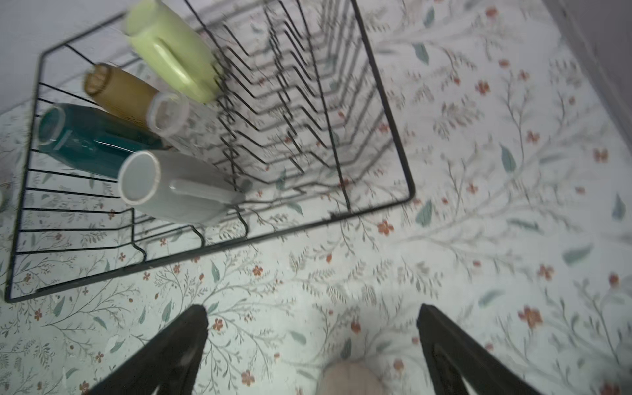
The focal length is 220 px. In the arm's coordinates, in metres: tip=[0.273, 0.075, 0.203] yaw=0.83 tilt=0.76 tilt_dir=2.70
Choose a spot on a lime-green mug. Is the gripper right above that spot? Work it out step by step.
Lime-green mug: at (165, 41)
Going straight down, the gripper lands at: (356, 278)
Error right in the picture ≈ -0.213 m
Error up in the picture ≈ 0.263 m
Picture right, in the arm's axes = (cos(yaw), sin(yaw)) = (cos(0.83), sin(0.83)) = (0.675, 0.738)
Picture up, in the arm's axes = (-sin(yaw), cos(yaw)) = (-0.738, 0.675)
Move = error right * picture right + error up * picture up = -0.213 * (0.675, 0.738) + 0.263 * (-0.738, 0.675) = (-0.338, 0.020) m
Target = tip + move = (0.273, 0.075) + (-0.338, 0.020) = (-0.065, 0.095) m
Length of the move = sqrt((-0.338)^2 + 0.020^2) = 0.339 m
Lined up (within 0.02 m)? 0.339 >= 0.02, so no
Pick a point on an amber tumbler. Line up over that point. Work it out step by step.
Amber tumbler: at (119, 92)
Going straight down, the gripper lands at: (356, 278)
Error right in the picture ≈ -0.319 m
Error up in the picture ≈ 0.233 m
Picture right, in the arm's axes = (cos(yaw), sin(yaw)) = (cos(0.83), sin(0.83)) = (0.675, 0.738)
Picture up, in the arm's axes = (-sin(yaw), cos(yaw)) = (-0.738, 0.675)
Move = error right * picture right + error up * picture up = -0.319 * (0.675, 0.738) + 0.233 * (-0.738, 0.675) = (-0.387, -0.078) m
Target = tip + move = (0.273, 0.075) + (-0.387, -0.078) = (-0.114, -0.003) m
Length of the move = sqrt((-0.387)^2 + (-0.078)^2) = 0.395 m
Lined up before moving (within 0.02 m)? 0.395 >= 0.02, so no
